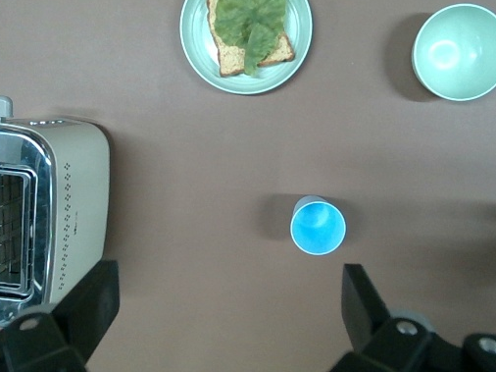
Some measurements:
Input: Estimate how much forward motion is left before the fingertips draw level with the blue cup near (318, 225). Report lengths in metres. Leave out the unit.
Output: 0.416
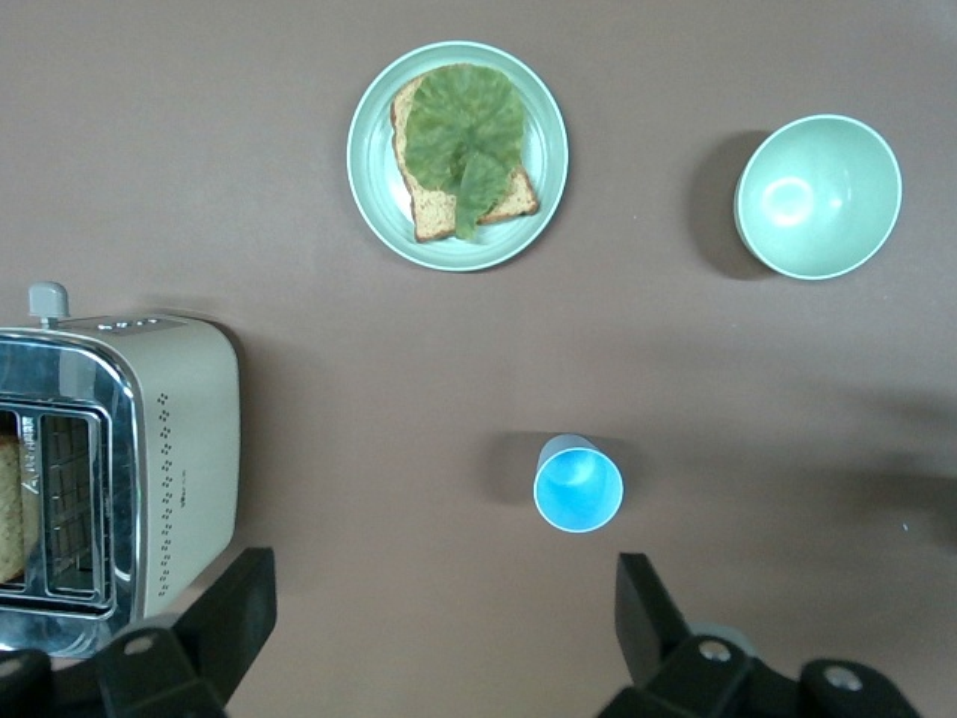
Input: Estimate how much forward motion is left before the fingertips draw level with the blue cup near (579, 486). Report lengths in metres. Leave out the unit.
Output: 0.401
